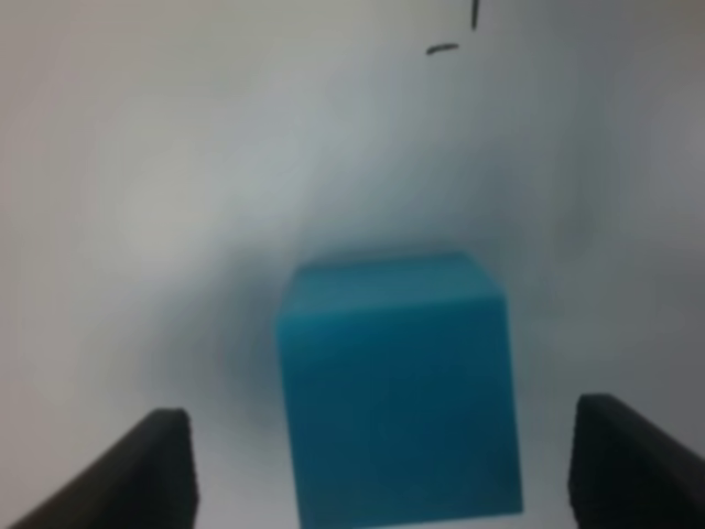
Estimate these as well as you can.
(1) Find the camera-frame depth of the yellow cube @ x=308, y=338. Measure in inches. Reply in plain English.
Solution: This photo doesn't show any yellow cube.
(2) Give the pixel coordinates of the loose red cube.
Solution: I can't spot any loose red cube.
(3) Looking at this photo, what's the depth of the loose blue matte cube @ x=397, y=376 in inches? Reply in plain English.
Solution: The photo places the loose blue matte cube @ x=397, y=376 at a depth of 4.5 inches.
